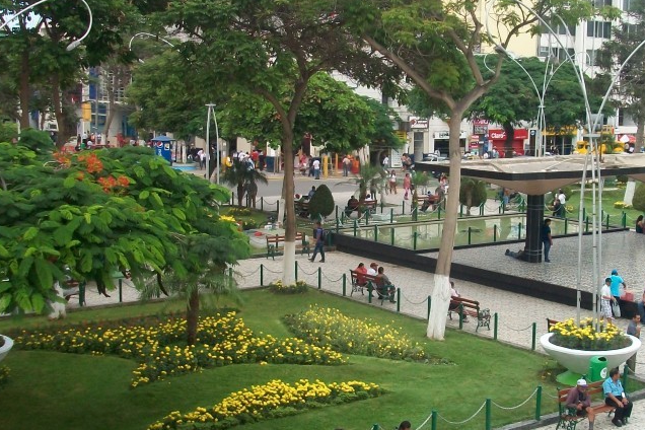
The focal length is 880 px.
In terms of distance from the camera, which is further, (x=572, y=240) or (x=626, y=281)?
(x=572, y=240)

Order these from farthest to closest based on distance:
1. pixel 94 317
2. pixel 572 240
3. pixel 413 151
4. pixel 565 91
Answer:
pixel 413 151, pixel 565 91, pixel 572 240, pixel 94 317

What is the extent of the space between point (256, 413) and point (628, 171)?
738 inches

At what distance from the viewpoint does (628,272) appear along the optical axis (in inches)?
1074

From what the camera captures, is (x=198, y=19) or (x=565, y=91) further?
(x=565, y=91)

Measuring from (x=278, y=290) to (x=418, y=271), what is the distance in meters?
5.86

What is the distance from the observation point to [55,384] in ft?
57.0

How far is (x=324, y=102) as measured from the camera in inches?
1662

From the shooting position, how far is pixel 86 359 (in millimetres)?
18968

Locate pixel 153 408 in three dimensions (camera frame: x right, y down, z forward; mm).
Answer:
(-2971, 3417, 15995)

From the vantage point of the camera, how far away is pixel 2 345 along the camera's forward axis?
17262 mm

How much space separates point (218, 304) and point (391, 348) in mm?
5314

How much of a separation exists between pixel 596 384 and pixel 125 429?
8.54m

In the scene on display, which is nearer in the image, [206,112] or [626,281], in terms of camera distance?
[626,281]

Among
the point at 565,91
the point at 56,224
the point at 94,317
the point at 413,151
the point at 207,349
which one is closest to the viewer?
the point at 56,224

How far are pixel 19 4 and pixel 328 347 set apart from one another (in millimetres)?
11732

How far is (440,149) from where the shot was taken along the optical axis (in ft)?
249

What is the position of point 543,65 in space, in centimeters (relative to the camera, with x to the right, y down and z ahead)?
(1592, -1082, 6229)

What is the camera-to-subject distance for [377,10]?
21018 millimetres

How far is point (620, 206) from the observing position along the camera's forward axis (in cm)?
4568

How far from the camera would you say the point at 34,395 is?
55.1ft

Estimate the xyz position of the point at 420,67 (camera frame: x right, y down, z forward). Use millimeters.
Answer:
(2488, -3757, 22186)

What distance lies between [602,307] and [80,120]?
5603cm
